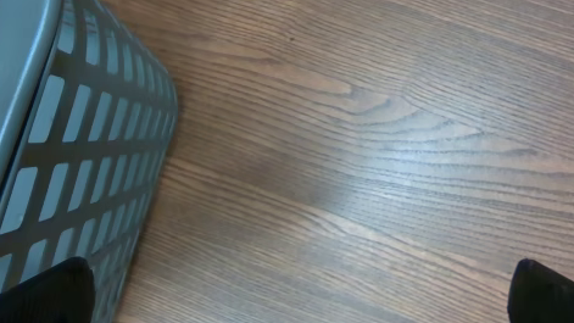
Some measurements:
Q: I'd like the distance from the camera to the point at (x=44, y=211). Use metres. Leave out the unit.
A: 0.183
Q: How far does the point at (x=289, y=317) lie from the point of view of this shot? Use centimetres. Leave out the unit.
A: 39.0
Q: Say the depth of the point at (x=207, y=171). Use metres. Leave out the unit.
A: 0.392
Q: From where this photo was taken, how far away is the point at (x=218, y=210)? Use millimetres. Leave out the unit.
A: 392
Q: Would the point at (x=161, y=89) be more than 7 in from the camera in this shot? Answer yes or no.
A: yes
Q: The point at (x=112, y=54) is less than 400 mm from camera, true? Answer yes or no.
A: yes
